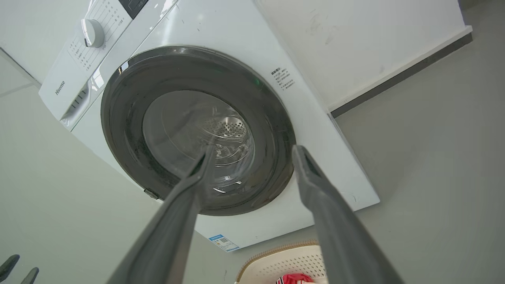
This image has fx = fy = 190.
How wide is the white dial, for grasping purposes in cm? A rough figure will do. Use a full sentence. The physical width of the white dial comes out to 5 cm.
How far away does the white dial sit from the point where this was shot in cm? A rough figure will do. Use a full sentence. Along the camera's viewing axis, the white dial is 39 cm out.
